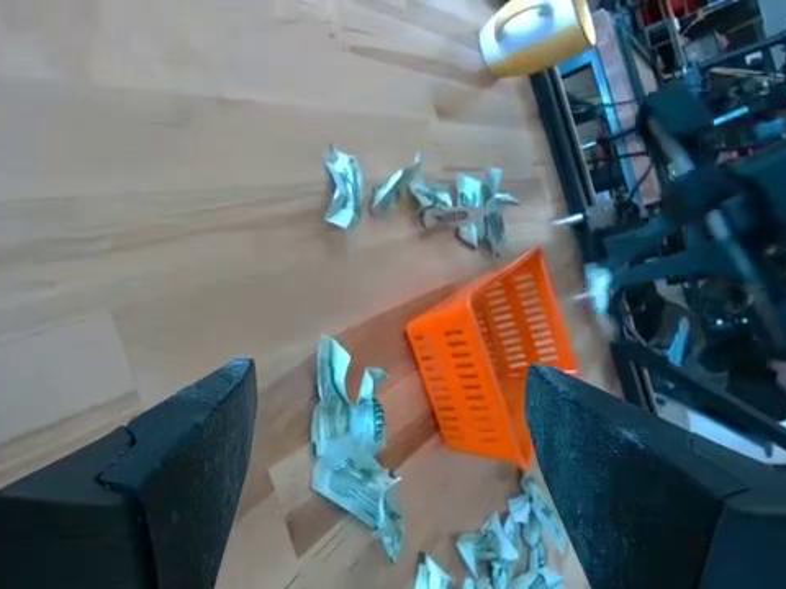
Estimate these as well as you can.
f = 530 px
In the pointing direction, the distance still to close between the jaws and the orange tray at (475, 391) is 187 mm.
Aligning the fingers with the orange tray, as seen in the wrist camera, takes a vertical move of 107 mm down.
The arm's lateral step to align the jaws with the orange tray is 65 mm to the right.
